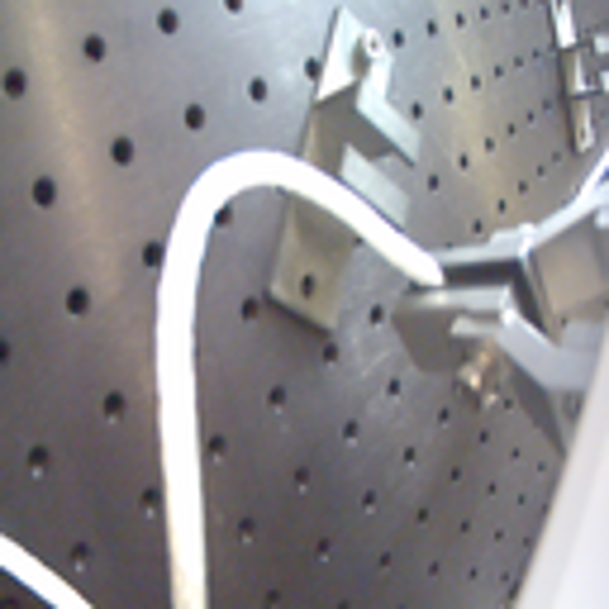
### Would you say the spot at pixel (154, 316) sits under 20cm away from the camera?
yep

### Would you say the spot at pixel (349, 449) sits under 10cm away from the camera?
nope

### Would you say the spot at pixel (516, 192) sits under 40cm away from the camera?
yep

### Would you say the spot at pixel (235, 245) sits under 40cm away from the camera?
yep

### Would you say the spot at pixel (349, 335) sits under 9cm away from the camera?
nope

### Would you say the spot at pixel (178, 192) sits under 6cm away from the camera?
nope

